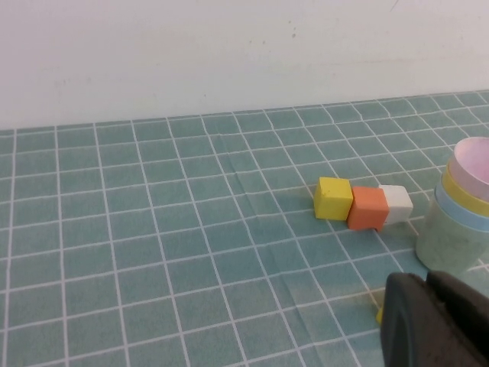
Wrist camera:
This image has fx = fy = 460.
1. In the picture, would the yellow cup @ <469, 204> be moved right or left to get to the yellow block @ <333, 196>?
left
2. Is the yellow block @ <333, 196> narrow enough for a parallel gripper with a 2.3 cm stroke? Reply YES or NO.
NO
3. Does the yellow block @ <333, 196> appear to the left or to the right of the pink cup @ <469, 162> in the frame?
left
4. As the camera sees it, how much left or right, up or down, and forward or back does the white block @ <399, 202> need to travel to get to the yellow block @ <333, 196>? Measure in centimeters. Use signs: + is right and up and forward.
[-7.8, 0.7, -1.5]
